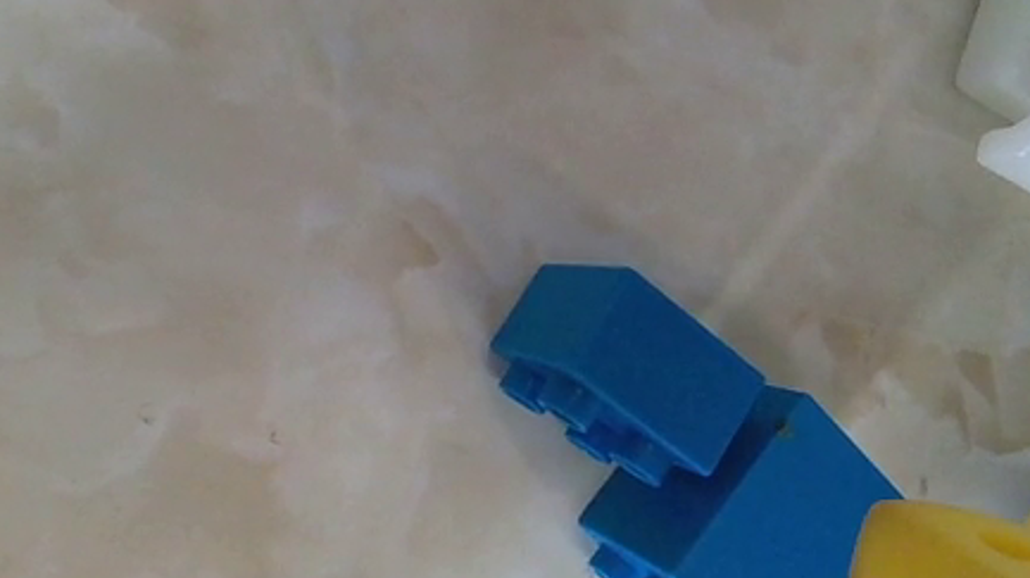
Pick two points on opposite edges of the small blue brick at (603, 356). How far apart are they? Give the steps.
True span ≈ 4.2 cm
Edges: (522, 297), (727, 447)
Span in the image = √((727 − 522)² + (447 − 297)²) = 254 px
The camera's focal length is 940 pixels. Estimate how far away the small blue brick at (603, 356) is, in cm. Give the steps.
Distance from the camera = focal length × true span / span in the image = 940 × 4.2 / 254 = 15.5 cm
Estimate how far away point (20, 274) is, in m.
0.15
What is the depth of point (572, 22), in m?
0.18
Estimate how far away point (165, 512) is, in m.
0.15
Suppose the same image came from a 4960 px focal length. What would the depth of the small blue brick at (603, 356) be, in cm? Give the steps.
Distance from the camera = focal length × true span / span in the image = 4960 × 4.2 / 254 = 82.0 cm
